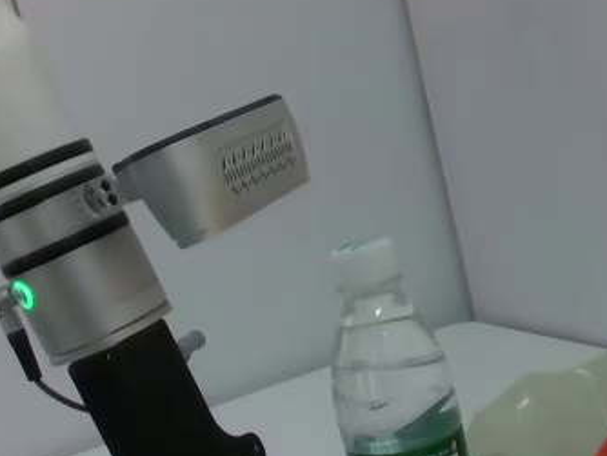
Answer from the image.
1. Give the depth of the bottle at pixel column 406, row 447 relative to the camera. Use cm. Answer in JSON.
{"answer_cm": 51.0}
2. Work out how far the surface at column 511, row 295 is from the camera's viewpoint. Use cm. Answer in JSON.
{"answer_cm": 99.6}
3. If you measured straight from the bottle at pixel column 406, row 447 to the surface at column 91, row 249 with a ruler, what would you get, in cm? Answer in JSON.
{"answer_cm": 17.1}
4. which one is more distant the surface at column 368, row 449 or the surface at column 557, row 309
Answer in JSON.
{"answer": "surface at column 557, row 309"}
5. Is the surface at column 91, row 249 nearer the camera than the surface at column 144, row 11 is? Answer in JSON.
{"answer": true}
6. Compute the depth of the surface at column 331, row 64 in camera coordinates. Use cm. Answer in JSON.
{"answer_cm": 101.6}
